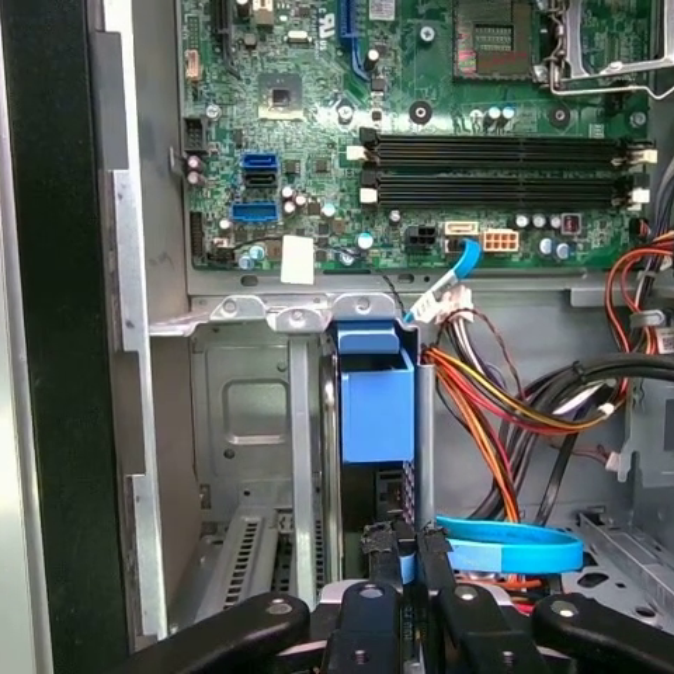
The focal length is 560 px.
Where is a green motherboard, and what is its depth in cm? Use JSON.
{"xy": [392, 132], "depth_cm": 29.1}
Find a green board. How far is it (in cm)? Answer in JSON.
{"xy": [287, 49], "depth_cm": 28.3}
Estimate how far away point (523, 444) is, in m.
0.268
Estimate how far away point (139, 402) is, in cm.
14.5
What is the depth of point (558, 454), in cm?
33.0
